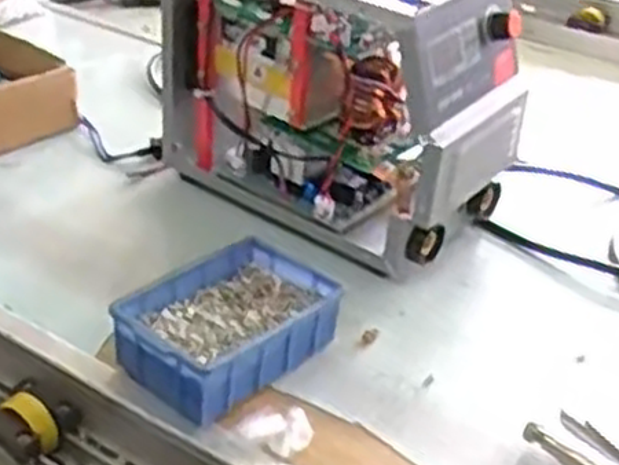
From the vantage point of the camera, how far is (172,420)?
2.027 feet

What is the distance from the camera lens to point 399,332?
2.361 feet

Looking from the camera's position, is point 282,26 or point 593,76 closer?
point 282,26

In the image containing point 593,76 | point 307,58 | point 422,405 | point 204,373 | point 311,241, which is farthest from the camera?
point 593,76

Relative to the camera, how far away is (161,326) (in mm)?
644

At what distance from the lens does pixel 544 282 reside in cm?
78.6

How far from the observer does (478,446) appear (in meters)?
0.62

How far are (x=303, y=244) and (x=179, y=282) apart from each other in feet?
0.64

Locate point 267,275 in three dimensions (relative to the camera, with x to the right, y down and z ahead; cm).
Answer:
(-3.2, 3.3, 70.8)

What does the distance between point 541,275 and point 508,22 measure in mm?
214

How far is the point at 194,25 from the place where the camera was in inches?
32.00

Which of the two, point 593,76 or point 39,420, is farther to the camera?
point 593,76

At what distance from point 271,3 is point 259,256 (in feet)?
0.71

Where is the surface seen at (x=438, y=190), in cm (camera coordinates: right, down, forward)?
(9.6, -3.2, 70.5)

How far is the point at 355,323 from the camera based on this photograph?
0.72 m

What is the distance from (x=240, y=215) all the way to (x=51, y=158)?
20.6 cm

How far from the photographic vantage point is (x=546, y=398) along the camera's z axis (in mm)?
663

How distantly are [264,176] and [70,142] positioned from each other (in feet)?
0.75

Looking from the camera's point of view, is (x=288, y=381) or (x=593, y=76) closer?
(x=288, y=381)

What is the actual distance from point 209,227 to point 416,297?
0.21 metres

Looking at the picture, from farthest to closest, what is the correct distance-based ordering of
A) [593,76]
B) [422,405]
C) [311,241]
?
[593,76] > [311,241] > [422,405]

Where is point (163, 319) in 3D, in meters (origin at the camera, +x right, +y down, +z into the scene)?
(-0.102, 0.061, 0.650)

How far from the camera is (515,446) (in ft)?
2.04
